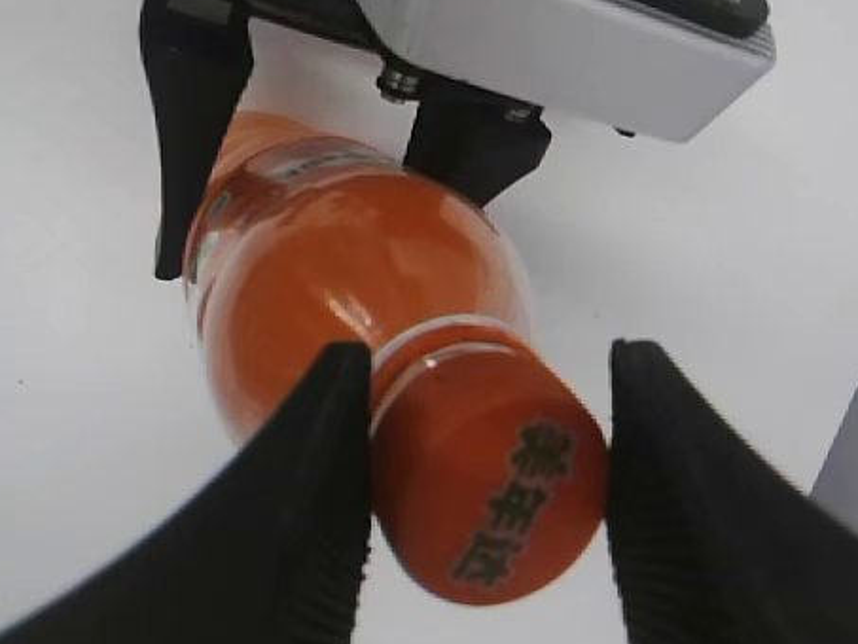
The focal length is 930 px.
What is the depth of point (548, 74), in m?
0.142
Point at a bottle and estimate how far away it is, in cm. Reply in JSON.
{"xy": [321, 243], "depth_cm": 14.6}
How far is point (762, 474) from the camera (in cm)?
8.7
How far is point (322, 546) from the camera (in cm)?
9.0
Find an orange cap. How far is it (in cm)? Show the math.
Position in the image: (489, 455)
Opposite edges: (430, 357), (544, 584)
Apparent size = √((544 - 430)² + (584 - 357)²) = 254 px
Physical size ≈ 3.0 cm
Distance from the camera = focal length · physical size / apparent size = 930 · 3.0 / 254 = 11.0 cm
